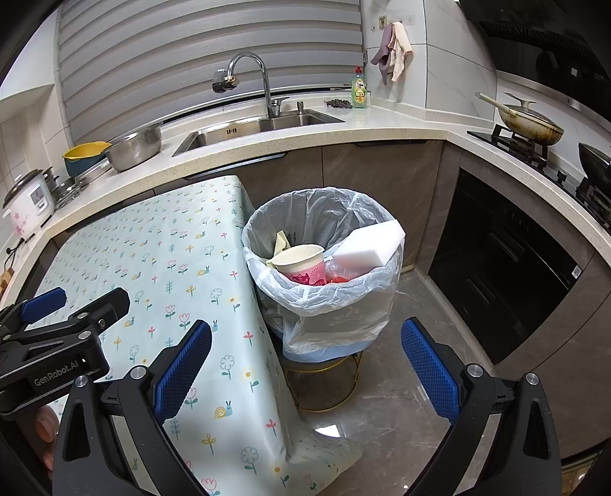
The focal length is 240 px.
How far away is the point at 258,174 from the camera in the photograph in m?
0.64

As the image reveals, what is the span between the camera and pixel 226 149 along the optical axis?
551 mm

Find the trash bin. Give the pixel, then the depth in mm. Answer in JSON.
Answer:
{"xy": [325, 305], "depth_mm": 276}

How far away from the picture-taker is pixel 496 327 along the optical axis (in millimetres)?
683

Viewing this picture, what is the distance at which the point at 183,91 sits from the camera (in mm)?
812

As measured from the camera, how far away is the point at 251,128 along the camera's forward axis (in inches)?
37.21

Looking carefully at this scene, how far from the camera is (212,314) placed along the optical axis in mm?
259

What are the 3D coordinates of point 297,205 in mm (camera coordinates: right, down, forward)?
(-19, -100, 456)

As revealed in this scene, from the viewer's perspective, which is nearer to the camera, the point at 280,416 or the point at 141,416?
the point at 141,416

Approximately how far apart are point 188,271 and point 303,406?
0.75m

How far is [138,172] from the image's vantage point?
0.56 m

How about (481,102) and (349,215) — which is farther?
(481,102)

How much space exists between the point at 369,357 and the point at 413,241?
0.57 meters

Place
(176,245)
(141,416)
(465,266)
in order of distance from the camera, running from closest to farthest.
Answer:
(141,416), (176,245), (465,266)

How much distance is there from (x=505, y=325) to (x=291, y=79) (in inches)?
57.22

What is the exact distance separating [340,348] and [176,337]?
0.24 m

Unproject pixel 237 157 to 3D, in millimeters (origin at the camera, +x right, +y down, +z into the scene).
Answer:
(-185, -264, 571)

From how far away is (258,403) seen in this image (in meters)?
0.18
